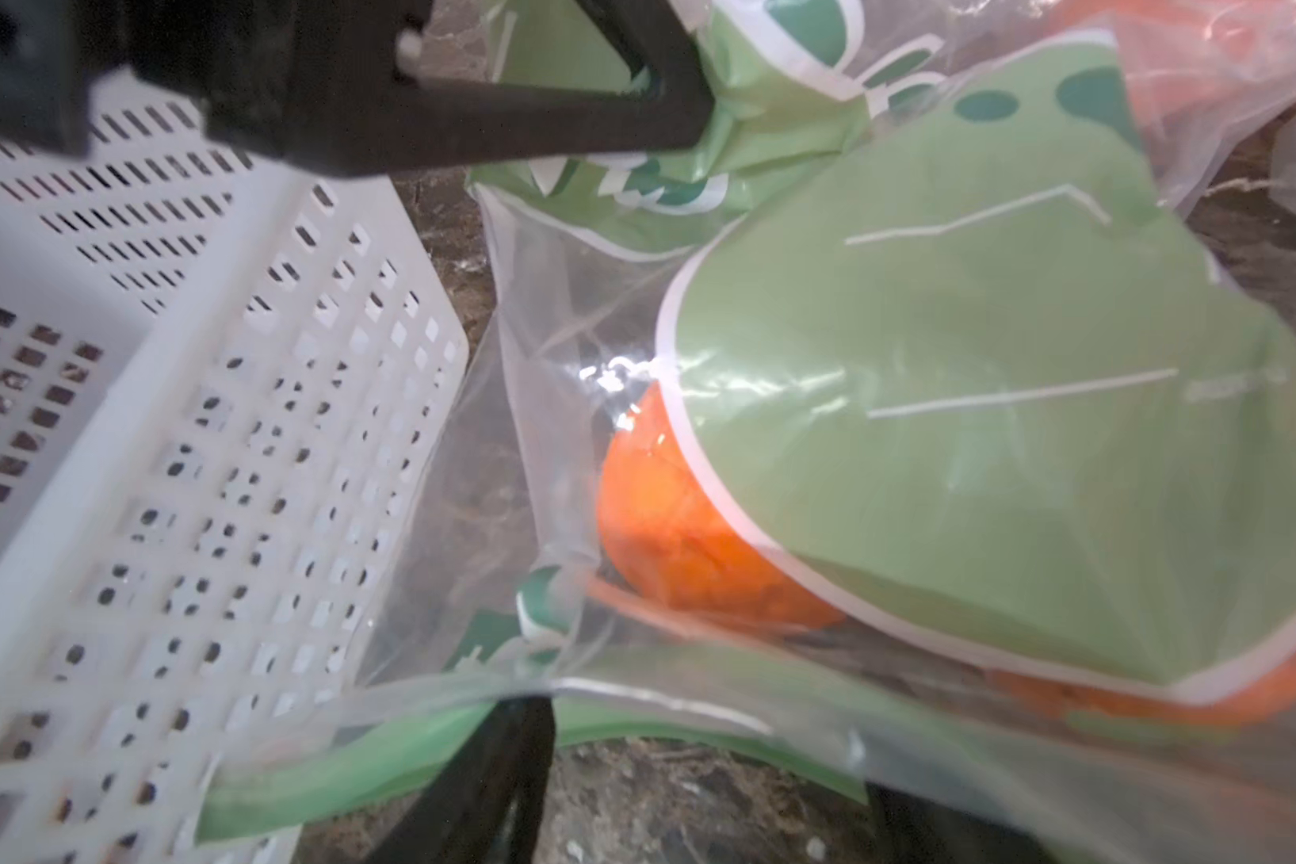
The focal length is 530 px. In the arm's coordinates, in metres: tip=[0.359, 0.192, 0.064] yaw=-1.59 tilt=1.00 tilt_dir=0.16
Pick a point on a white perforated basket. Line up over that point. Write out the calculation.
White perforated basket: at (208, 351)
Going straight down, the gripper lands at: (758, 706)
Gap right in the image ≈ -0.099 m
Gap up in the image ≈ 0.058 m
Image right, in the arm's axes = (cos(yaw), sin(yaw)) = (cos(-1.59), sin(-1.59)) = (-0.019, -1.000)
Image up, in the arm's axes = (-sin(yaw), cos(yaw)) = (1.000, -0.019)
Move = gap right × image right + gap up × image up = -0.099 × (-0.019, -1.000) + 0.058 × (1.000, -0.019) = (0.060, 0.098) m
New position = tip + move = (0.359, 0.192) + (0.060, 0.098) = (0.419, 0.290) m
Length of the move = √(0.060² + 0.098²) = 0.115 m
Lined up to begin with (within 0.02 m)? 0.115 ≥ 0.02, so no
